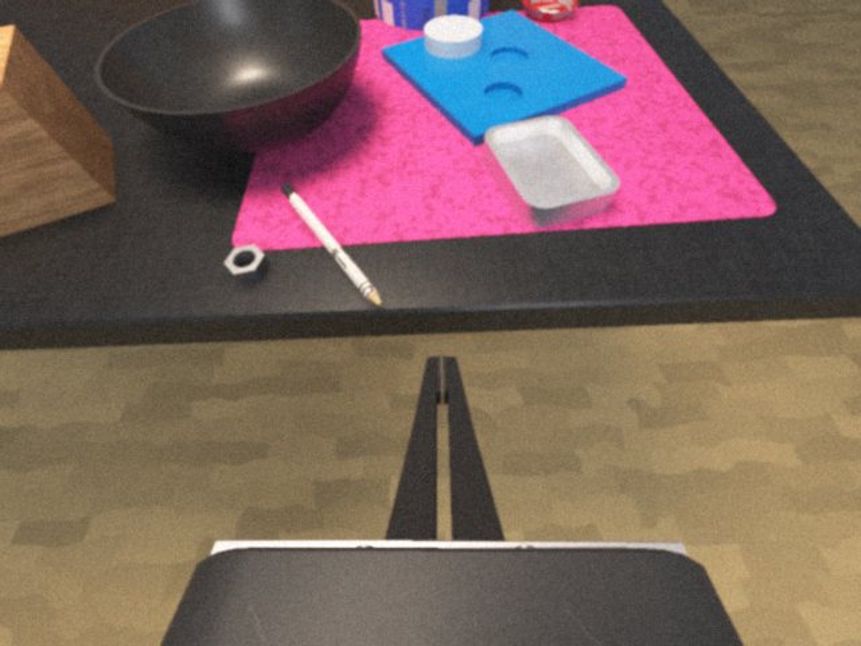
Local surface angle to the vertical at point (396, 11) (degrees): 1
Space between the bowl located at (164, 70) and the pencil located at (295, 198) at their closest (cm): 2.7
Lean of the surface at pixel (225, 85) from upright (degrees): 54
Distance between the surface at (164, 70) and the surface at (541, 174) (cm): 29.1
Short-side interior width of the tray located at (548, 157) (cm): 5.4
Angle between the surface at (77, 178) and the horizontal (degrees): 90
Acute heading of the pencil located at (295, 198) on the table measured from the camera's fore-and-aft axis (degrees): 34
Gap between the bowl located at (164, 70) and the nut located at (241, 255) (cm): 6.9
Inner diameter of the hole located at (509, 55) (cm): 3.3
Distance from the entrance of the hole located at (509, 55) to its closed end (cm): 0.4
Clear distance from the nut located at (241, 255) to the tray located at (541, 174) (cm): 15.3
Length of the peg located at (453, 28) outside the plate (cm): 1.2
